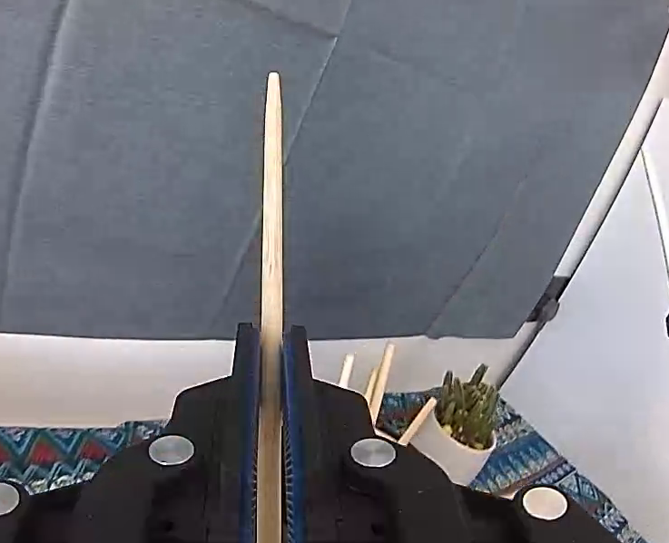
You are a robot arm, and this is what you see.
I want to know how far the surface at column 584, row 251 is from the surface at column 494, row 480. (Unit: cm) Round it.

51 cm

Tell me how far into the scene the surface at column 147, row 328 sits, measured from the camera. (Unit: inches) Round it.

19 in

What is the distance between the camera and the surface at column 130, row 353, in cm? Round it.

48 cm

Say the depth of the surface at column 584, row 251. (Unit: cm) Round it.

91 cm

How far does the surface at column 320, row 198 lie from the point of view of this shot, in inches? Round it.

20 in

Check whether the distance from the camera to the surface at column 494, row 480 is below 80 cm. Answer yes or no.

Yes

